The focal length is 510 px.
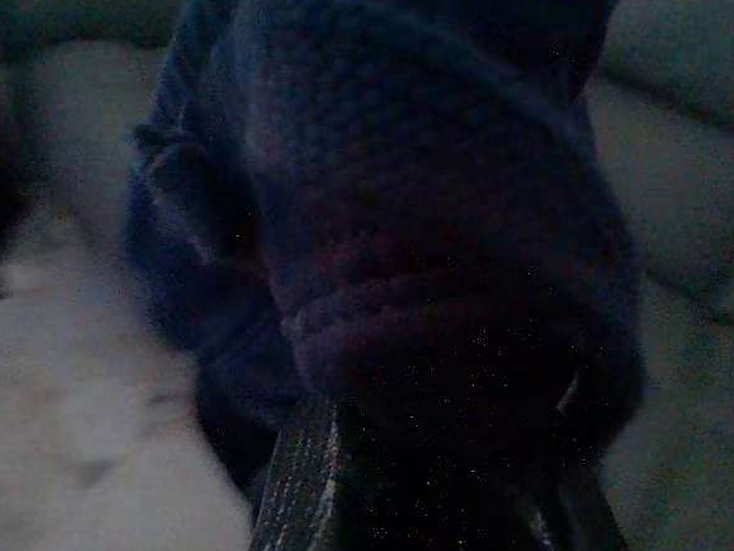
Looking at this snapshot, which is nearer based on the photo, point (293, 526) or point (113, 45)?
point (293, 526)

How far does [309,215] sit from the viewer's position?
57 mm

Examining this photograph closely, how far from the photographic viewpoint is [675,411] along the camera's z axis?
0.486 meters

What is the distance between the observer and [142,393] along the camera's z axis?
0.850 metres

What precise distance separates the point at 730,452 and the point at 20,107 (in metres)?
1.044

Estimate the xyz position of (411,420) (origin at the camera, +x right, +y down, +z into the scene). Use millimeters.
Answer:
(5, 17, 58)

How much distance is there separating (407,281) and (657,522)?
0.451m

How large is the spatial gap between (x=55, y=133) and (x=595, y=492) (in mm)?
910

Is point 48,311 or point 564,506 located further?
point 48,311

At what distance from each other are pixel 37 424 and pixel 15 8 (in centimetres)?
65.3

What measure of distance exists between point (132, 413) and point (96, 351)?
144 millimetres

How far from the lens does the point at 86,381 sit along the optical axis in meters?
0.849

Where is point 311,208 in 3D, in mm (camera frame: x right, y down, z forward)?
(-6, -8, 57)

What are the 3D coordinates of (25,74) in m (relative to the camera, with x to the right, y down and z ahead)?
(-0.547, -0.321, 0.809)

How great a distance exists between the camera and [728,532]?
1.290ft

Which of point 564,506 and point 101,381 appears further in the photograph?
point 101,381

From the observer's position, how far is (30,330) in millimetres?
892

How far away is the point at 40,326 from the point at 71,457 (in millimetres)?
263

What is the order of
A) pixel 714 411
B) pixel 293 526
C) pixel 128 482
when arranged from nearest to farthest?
pixel 293 526 < pixel 714 411 < pixel 128 482

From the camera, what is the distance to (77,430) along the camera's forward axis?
79.5cm

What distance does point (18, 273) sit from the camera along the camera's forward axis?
963 mm

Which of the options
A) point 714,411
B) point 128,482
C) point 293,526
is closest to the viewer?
point 293,526

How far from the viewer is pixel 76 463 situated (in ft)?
2.502
